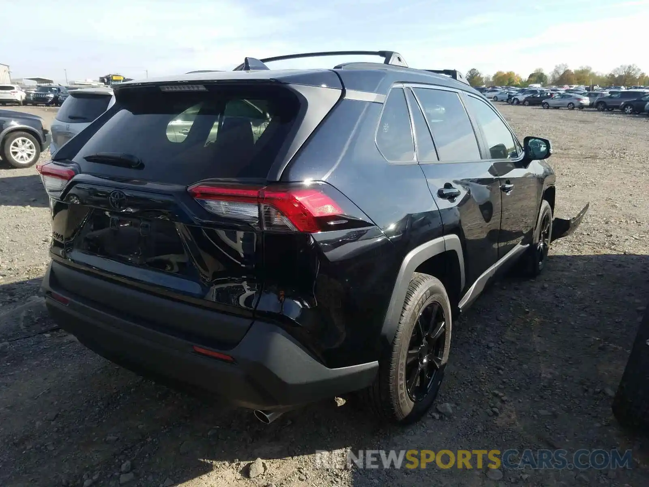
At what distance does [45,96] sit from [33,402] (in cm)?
3796

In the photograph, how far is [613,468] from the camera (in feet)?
7.82

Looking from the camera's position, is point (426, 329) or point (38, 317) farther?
point (38, 317)

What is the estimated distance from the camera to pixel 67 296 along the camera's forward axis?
2.39m

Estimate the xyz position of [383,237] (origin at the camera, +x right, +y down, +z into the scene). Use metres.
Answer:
(0.26, -0.03, 2.15)

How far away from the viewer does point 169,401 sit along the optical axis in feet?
9.36

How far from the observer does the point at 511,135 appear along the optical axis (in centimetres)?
414

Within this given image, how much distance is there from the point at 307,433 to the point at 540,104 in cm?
5172

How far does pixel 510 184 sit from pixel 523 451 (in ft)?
6.28

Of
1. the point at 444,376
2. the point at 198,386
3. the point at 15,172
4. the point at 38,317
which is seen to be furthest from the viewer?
the point at 15,172

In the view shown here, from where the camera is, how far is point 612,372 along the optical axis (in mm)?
3180

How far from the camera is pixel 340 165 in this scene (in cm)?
205

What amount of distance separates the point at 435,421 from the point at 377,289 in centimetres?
107

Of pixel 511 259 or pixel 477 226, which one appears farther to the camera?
pixel 511 259

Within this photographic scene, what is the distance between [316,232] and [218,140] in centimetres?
61

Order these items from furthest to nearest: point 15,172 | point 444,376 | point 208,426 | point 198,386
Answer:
point 15,172
point 444,376
point 208,426
point 198,386

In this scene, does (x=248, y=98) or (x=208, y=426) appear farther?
(x=208, y=426)

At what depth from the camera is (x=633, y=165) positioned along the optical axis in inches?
495

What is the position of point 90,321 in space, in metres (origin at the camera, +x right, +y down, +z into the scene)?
(-1.07, 0.36, 2.25)

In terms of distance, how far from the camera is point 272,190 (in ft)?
6.05

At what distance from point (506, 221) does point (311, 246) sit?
2253 millimetres

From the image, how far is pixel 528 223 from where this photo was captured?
13.9 ft

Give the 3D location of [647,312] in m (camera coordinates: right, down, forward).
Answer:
(1.73, 0.37, 2.63)
